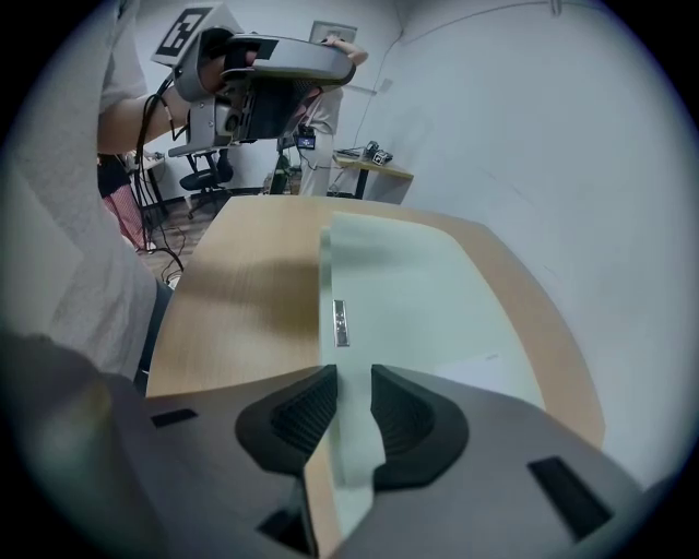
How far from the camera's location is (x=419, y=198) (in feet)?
3.825

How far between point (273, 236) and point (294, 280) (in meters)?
0.119

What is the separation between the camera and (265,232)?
29.2 centimetres

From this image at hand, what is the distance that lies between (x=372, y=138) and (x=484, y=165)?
1738 millimetres

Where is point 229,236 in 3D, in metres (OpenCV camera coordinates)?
(-0.231, -0.084, 0.266)

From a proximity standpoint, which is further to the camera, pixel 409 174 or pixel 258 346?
pixel 409 174

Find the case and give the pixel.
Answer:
[421, 289]

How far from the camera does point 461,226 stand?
54.3 centimetres

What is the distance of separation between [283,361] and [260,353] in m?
0.027

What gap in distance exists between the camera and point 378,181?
179.3cm

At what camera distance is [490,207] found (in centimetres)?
63.4

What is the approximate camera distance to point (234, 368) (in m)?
0.138

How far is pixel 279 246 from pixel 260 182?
2578 millimetres

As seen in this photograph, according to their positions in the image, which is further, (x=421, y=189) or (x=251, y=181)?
(x=251, y=181)

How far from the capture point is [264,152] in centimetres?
175.8

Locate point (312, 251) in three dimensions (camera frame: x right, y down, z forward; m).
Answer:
(-0.067, -0.050, 0.278)

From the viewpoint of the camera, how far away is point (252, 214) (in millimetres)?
326

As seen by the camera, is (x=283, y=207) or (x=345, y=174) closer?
(x=283, y=207)
